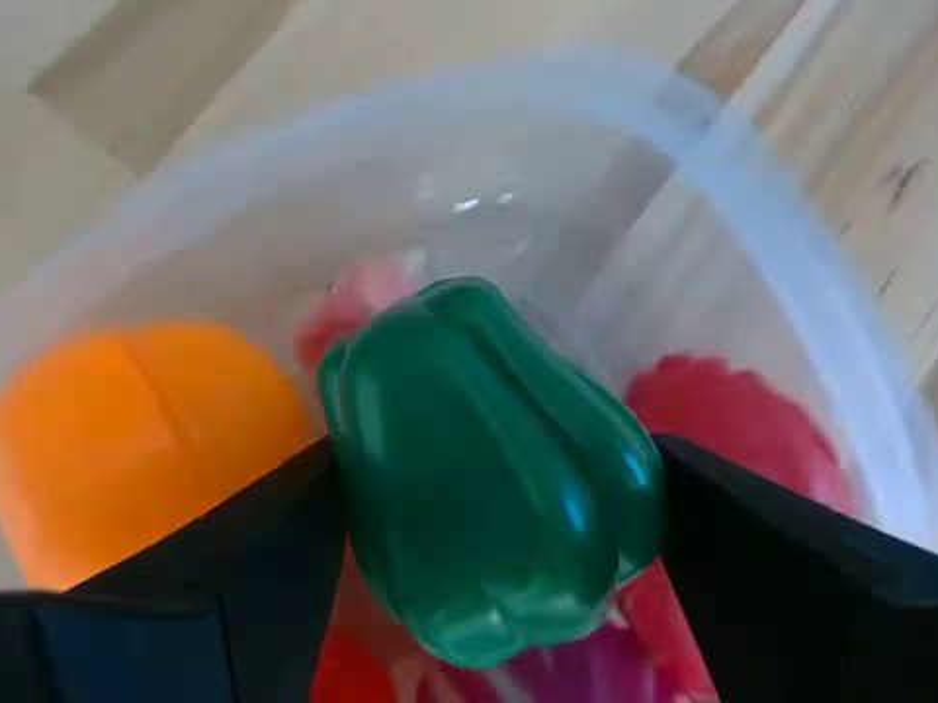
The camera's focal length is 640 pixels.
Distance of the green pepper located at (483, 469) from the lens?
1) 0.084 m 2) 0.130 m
1) 0.084 m
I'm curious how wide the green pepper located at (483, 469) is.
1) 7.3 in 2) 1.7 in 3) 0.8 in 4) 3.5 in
2) 1.7 in
